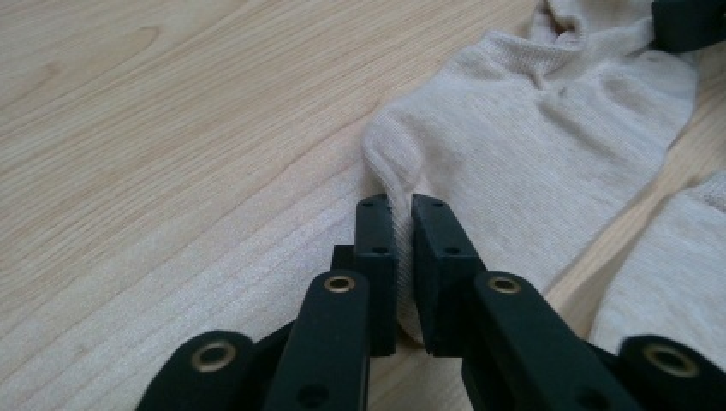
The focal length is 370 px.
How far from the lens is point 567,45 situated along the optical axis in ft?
0.49

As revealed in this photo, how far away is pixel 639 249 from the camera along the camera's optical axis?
10.3 centimetres

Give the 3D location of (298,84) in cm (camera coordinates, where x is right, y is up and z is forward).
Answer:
(-2.6, 4.9, 14.9)

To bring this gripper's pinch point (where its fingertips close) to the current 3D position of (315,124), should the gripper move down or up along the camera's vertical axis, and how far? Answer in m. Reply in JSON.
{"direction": "up", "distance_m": 0.038}

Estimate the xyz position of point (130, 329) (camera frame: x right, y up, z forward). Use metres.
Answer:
(-0.065, -0.035, 0.103)

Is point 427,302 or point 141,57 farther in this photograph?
point 141,57

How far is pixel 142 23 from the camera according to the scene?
6.48 inches

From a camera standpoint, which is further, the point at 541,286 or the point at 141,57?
the point at 141,57

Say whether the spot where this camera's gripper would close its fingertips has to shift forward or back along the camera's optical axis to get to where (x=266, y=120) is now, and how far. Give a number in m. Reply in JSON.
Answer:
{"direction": "forward", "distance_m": 0.026}

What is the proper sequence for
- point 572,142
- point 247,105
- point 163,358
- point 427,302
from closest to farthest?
point 427,302, point 163,358, point 572,142, point 247,105

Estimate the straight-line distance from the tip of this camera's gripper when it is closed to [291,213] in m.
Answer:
0.03

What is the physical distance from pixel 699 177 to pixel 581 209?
0.07 m

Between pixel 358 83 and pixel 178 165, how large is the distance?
0.246ft

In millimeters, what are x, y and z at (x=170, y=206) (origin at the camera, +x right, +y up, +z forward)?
(-63, 0, 122)

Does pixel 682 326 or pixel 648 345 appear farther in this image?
pixel 682 326

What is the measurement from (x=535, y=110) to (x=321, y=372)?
120 mm

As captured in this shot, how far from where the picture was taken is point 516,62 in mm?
149

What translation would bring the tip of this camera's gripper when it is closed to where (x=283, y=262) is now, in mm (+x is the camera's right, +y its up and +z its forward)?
(-34, -10, 0)

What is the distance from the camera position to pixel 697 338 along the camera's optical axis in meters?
0.09

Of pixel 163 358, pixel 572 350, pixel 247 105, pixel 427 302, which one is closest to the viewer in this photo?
pixel 572 350

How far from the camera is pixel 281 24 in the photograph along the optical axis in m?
0.17

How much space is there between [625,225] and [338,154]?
0.09 metres

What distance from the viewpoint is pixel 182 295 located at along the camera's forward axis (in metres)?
0.11

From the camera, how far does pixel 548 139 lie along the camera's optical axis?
12.3cm

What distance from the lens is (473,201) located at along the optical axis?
10.3 centimetres

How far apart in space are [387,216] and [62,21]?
178 millimetres

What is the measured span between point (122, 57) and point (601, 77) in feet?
0.64
